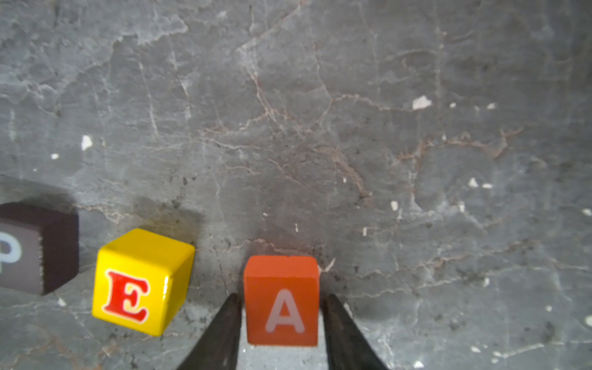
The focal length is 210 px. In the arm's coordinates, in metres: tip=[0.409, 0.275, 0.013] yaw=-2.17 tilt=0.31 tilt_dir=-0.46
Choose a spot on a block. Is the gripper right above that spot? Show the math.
Block: at (282, 323)
Spot straight below the gripper: (286, 303)
Error right in the image ~ -0.001 m
Error up in the image ~ 0.002 m
Image right, in the arm's axes = (cos(yaw), sin(yaw)) = (cos(-2.17), sin(-2.17)) = (-0.564, -0.826)
Image up, in the arm's axes = (-sin(yaw), cos(yaw)) = (0.826, -0.564)
Move = error right * image right + error up * image up = -0.001 * (-0.564, -0.826) + 0.002 * (0.826, -0.564) = (0.002, 0.000) m
Target = tip + move = (0.409, 0.275) + (0.002, 0.000) = (0.411, 0.275) m
Distance to move = sqrt(0.002**2 + 0.000**2) = 0.002 m
Lined up (within 0.02 m)? 0.002 < 0.02, so yes
